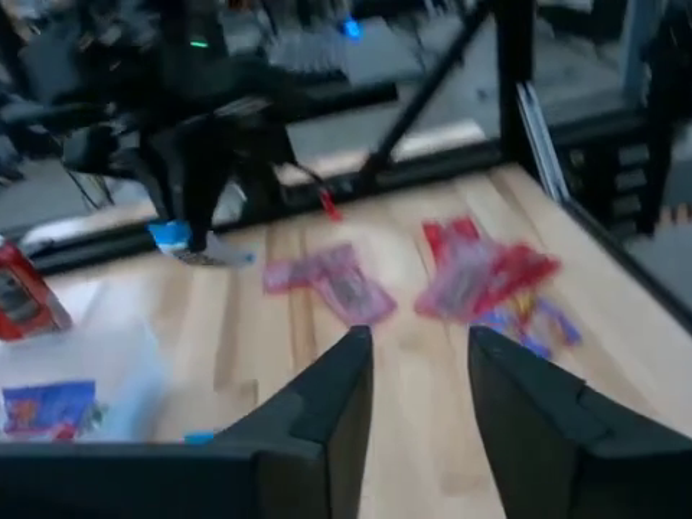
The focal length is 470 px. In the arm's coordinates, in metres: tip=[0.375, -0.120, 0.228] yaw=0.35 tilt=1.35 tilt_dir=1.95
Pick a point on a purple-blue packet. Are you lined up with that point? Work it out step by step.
Purple-blue packet: pixel (46, 408)
Going straight down, the gripper lands: below the image
Offset right in the image ~ -0.329 m
Offset up in the image ~ 0.183 m
Image right, in the arm's axes = (cos(yaw), sin(yaw)) = (cos(0.35), sin(0.35)) = (0.939, 0.343)
Image up, in the arm's axes = (-sin(yaw), cos(yaw)) = (-0.343, 0.939)
Move = offset right * image right + offset up * image up = -0.329 * (0.939, 0.343) + 0.183 * (-0.343, 0.939) = (-0.372, 0.059) m
Target = tip + move = (0.375, -0.120) + (-0.372, 0.059) = (0.003, -0.061) m
Length of the move = sqrt((-0.372)**2 + 0.059**2) = 0.377 m
Lined up (within 0.02 m)? 0.377 >= 0.02, so no
